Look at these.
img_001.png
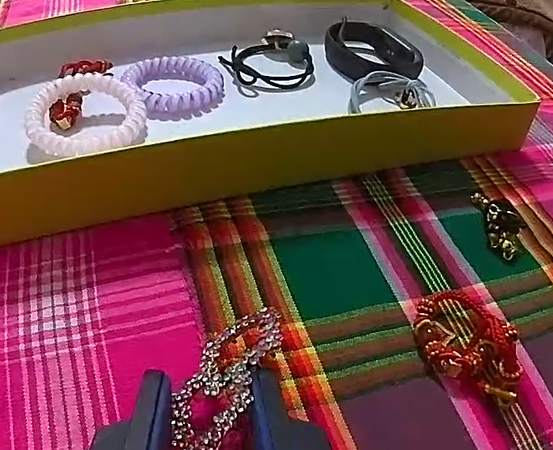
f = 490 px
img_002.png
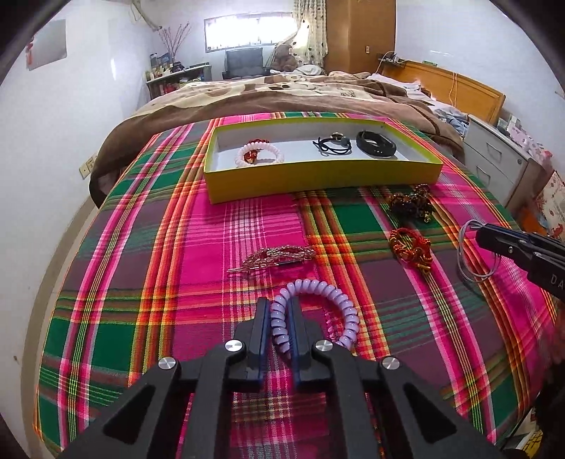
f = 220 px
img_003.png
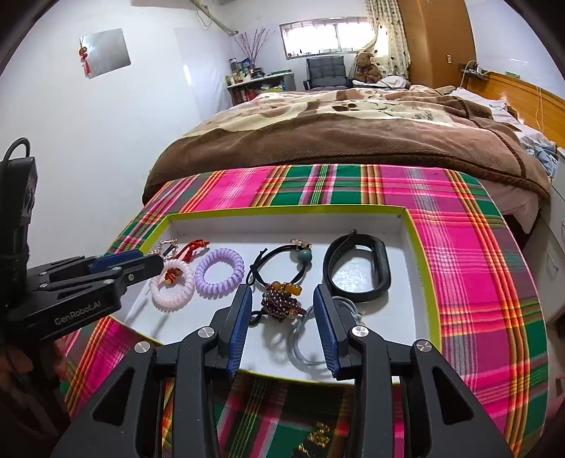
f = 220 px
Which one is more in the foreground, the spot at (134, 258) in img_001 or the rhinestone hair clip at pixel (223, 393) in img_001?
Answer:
The rhinestone hair clip at pixel (223, 393) in img_001.
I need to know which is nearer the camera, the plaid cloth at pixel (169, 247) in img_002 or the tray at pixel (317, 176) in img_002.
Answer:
The plaid cloth.
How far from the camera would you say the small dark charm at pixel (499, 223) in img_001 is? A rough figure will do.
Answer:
19 centimetres.
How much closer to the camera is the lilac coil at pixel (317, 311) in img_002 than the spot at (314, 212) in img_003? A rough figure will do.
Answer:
8 centimetres.
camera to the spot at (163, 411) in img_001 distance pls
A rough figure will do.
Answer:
10 centimetres.
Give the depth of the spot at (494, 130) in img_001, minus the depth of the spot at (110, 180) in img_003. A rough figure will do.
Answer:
-86 centimetres.
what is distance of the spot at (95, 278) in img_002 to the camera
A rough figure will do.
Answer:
14 centimetres.
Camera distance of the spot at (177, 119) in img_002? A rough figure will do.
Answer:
62 centimetres.
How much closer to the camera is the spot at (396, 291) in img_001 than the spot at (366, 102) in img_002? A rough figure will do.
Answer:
61 centimetres.
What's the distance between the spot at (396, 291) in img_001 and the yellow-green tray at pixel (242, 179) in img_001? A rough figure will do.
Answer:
7 centimetres.
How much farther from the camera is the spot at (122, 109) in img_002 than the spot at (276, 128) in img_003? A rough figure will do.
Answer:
63 centimetres.
